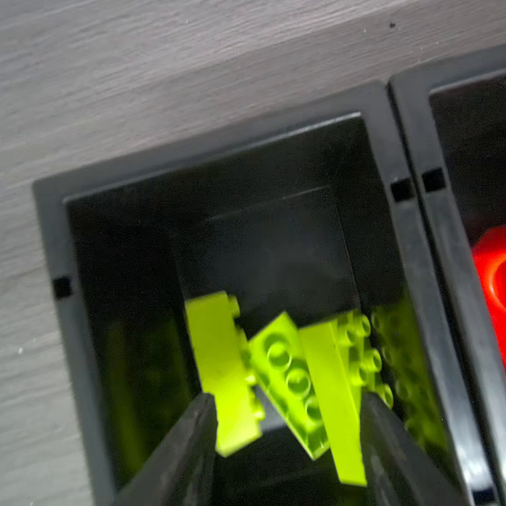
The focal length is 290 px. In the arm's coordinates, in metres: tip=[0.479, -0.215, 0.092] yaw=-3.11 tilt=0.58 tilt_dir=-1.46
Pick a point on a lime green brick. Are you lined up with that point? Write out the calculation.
Lime green brick: pixel (342, 359)
Spot straight below the gripper: (286, 367)
Gap right in the image ≈ 0.025 m
Gap up in the image ≈ 0.008 m
Image right, in the arm's axes = (cos(yaw), sin(yaw)) = (cos(-3.11), sin(-3.11)) = (-1.000, -0.032)
Image up, in the arm's axes = (-sin(yaw), cos(yaw)) = (0.032, -1.000)
Move = gap right × image right + gap up × image up = 0.025 × (-1.000, -0.032) + 0.008 × (0.032, -1.000) = (-0.025, -0.009) m
Target = tip + move = (0.479, -0.215) + (-0.025, -0.009) = (0.454, -0.224) m
Distance to move = √((-0.025)² + (-0.009)²) = 0.027 m
Lined up (within 0.02 m)? 0.027 ≥ 0.02, so no
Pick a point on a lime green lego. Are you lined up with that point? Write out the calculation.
Lime green lego: pixel (218, 339)
Spot straight below the gripper: (286, 367)
Gap right in the image ≈ -0.031 m
Gap up in the image ≈ 0.015 m
Image right, in the arm's axes = (cos(yaw), sin(yaw)) = (cos(-3.11), sin(-3.11)) = (-1.000, -0.032)
Image up, in the arm's axes = (-sin(yaw), cos(yaw)) = (0.032, -1.000)
Move = gap right × image right + gap up × image up = -0.031 × (-1.000, -0.032) + 0.015 × (0.032, -1.000) = (0.031, -0.014) m
Target = tip + move = (0.479, -0.215) + (0.031, -0.014) = (0.510, -0.229) m
Distance to move = √(0.031² + (-0.014)²) = 0.034 m
Lined up (within 0.02 m)? 0.034 ≥ 0.02, so no
